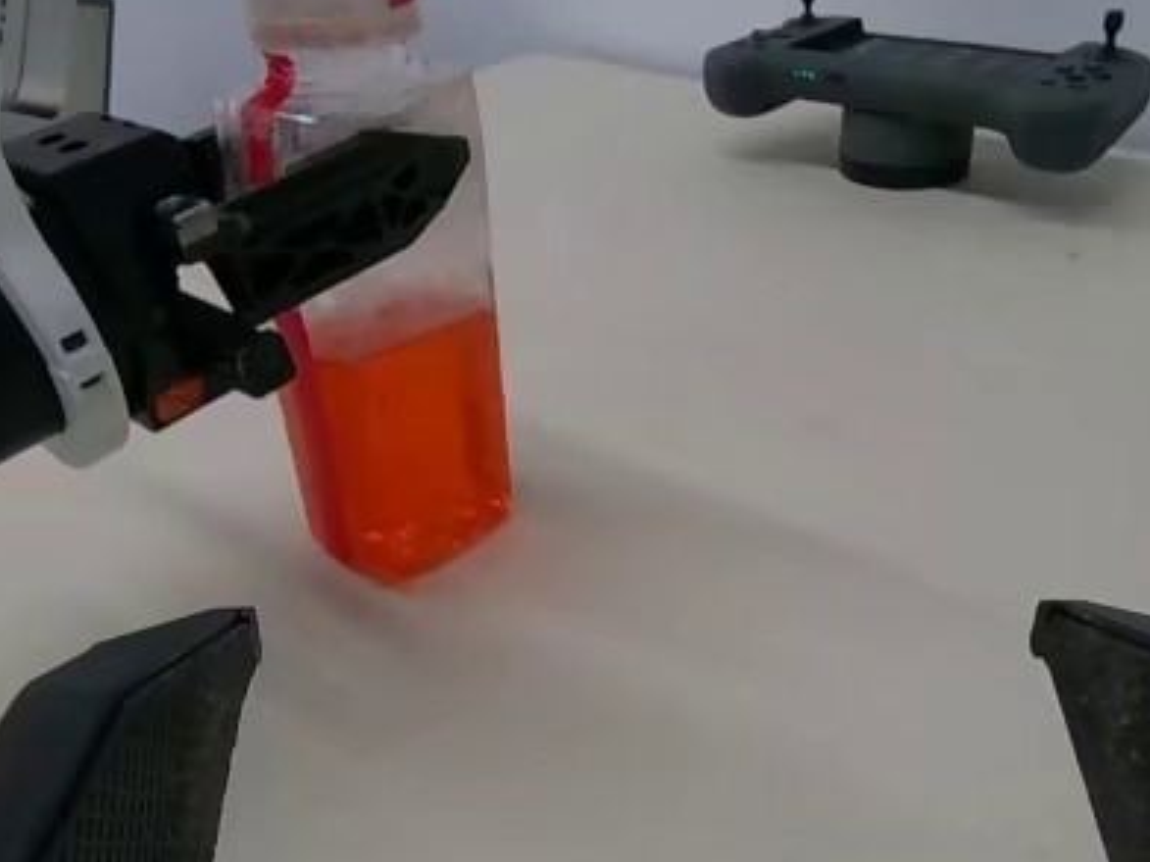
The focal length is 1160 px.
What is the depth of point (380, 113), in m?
0.252
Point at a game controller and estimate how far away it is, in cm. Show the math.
Location: (910, 95)
Opposite edges: (703, 76), (1143, 110)
Apparent span = sqrt((1143 - 703)^2 + (110 - 76)^2) = 441 px
Actual span ≈ 20.5 cm
Depth = focal length * actual span / apparent span = 1160 * 20.5 / 441 = 53.9 cm
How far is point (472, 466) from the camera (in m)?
0.325
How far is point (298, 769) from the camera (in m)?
0.267
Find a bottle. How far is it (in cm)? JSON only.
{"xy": [392, 401], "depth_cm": 29.6}
